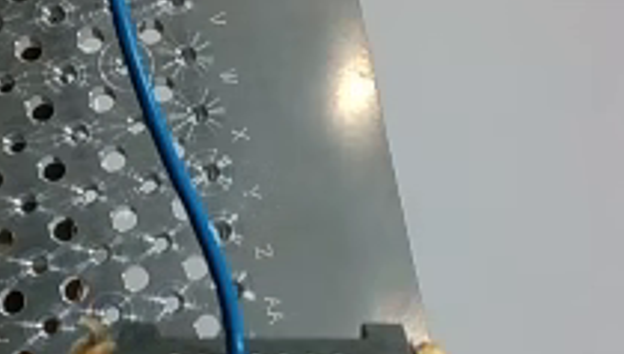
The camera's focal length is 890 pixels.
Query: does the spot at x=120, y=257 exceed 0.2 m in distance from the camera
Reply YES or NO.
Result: YES
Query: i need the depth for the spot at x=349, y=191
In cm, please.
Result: It's about 30.2 cm away.
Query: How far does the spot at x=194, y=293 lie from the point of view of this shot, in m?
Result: It's about 0.286 m away.
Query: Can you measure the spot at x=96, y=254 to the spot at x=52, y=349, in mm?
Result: They're about 33 mm apart.
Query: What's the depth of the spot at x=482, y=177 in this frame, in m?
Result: I'd say 0.316 m.
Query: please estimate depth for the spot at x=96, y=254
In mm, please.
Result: The camera is 284 mm from the spot at x=96, y=254.
